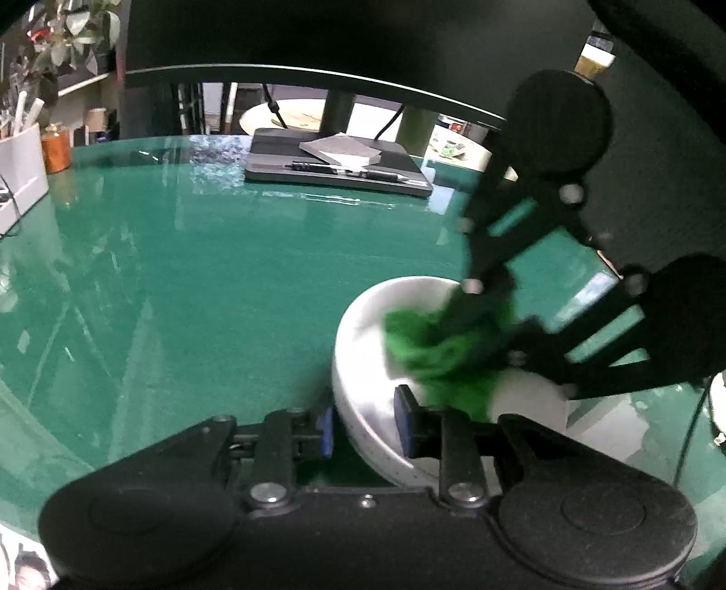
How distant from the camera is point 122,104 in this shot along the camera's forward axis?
1155 millimetres

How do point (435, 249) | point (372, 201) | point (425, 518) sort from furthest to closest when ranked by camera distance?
1. point (372, 201)
2. point (435, 249)
3. point (425, 518)

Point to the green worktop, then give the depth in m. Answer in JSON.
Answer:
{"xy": [204, 272], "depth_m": 0.215}

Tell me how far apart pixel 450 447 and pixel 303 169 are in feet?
1.085

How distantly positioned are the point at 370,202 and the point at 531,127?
262 millimetres

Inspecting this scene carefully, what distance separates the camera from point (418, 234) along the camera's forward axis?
318mm

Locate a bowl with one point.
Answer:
(363, 345)

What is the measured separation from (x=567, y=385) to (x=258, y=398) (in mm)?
144

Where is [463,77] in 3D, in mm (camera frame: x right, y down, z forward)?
(109, -271, 305)

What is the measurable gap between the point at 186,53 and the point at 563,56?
44.1cm

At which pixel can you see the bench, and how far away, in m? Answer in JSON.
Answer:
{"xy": [182, 272], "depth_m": 0.210}

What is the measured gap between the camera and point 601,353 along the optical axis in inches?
4.05

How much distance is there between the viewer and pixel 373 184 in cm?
35.5

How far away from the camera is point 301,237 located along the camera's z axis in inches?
10.61

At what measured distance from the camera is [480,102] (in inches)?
13.03

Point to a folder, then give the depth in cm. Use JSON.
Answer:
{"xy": [340, 147], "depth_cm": 38.4}

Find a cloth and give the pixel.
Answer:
(436, 350)

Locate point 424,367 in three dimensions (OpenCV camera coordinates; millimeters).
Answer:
(28, 26, 165)

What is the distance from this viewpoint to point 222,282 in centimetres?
21.4

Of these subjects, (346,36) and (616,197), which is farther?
(346,36)

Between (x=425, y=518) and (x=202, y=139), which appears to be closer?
(x=425, y=518)

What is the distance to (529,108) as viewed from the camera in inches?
3.49
